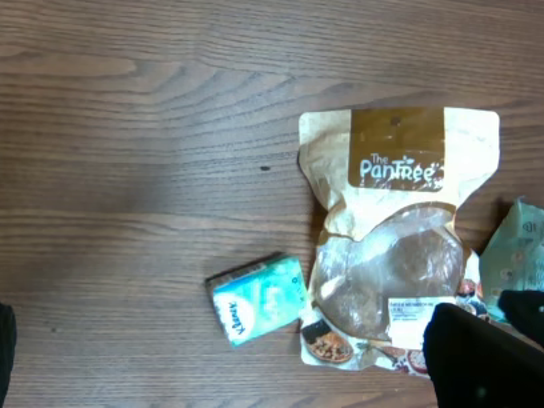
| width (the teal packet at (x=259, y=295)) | 2.9 in |
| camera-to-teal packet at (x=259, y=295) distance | 13.7 in |
